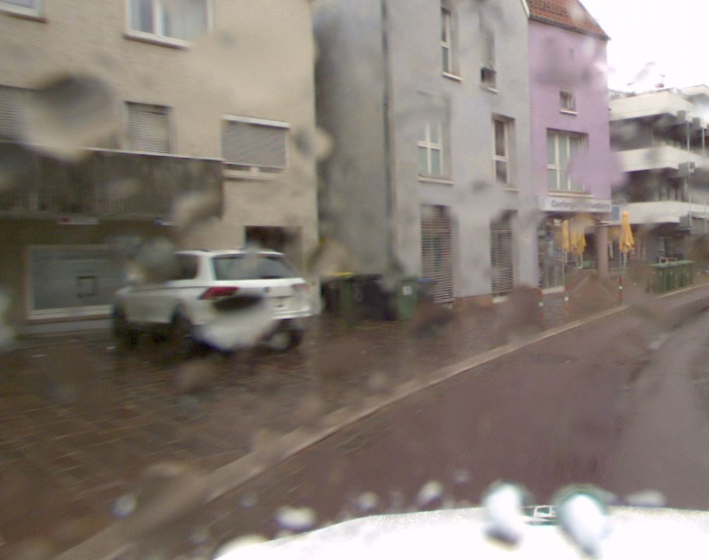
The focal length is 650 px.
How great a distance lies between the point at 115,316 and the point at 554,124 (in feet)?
47.7

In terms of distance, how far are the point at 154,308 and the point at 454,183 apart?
28.7 feet

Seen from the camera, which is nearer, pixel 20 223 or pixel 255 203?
pixel 20 223

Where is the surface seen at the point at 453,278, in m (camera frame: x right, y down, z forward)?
(2.81, -0.04, 18.06)

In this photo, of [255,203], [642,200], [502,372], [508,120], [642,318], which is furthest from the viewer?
[642,200]

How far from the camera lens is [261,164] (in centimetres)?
1694

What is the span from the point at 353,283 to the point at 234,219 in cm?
306

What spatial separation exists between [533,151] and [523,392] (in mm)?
15253

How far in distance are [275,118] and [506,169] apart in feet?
24.0

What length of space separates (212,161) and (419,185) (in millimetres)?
4949

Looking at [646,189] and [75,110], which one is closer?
[75,110]

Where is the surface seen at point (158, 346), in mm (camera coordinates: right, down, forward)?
(-2973, 1063, 12047)

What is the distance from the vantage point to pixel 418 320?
49.6ft

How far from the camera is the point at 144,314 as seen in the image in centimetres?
1187

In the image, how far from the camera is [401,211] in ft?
53.2

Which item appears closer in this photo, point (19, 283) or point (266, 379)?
point (266, 379)

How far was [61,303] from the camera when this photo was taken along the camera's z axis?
1490 centimetres

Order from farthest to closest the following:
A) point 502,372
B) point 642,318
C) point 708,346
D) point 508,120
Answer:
point 508,120
point 642,318
point 708,346
point 502,372

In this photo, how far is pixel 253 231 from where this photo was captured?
17.8 metres

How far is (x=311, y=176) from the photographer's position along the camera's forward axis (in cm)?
1750

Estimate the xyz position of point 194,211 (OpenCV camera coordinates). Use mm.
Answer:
(-2885, -1337, 14095)

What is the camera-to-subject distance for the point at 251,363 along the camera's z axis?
10253mm

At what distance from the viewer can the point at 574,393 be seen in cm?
700
